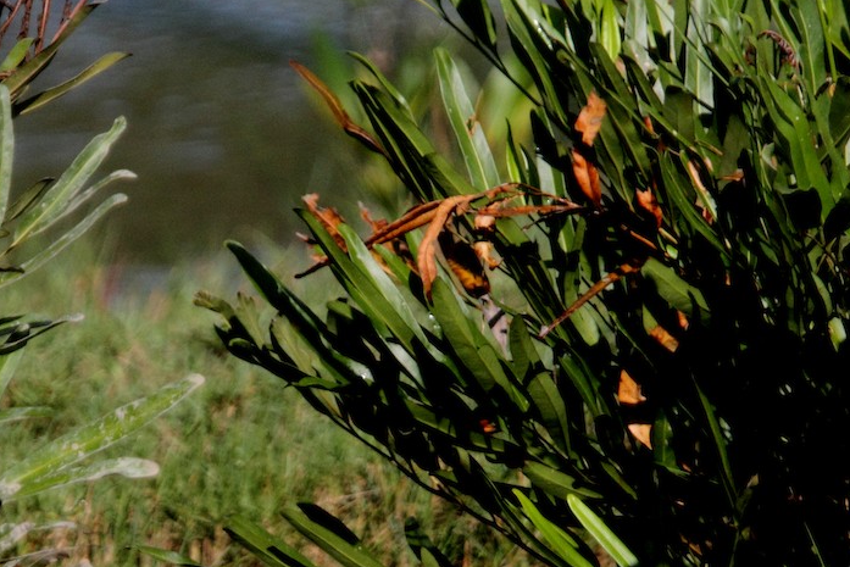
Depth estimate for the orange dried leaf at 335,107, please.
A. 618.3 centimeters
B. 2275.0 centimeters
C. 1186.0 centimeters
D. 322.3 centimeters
D.

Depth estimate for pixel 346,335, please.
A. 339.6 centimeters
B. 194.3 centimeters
A.

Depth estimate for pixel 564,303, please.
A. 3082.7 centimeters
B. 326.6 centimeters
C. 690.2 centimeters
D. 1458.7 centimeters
B.

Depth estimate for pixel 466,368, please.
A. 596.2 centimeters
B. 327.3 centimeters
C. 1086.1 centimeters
B.

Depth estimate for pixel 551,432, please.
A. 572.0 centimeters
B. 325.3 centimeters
B.

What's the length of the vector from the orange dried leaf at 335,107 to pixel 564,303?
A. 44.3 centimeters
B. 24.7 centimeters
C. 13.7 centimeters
A.

